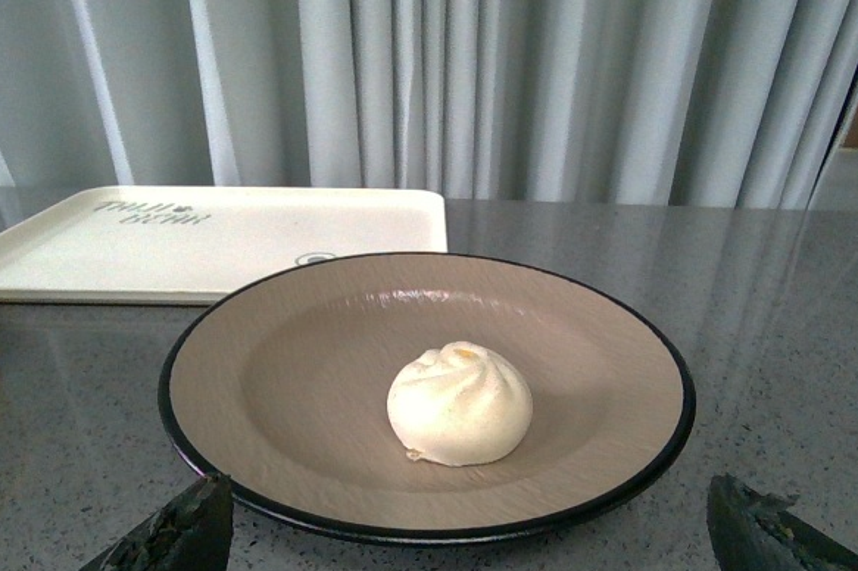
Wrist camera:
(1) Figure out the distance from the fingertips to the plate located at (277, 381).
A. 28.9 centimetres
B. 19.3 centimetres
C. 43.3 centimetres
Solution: B.
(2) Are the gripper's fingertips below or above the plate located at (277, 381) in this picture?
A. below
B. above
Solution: A.
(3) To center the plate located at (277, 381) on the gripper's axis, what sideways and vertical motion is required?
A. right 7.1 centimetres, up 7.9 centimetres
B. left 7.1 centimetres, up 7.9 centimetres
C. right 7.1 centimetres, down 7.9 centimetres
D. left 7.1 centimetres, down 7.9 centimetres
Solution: D.
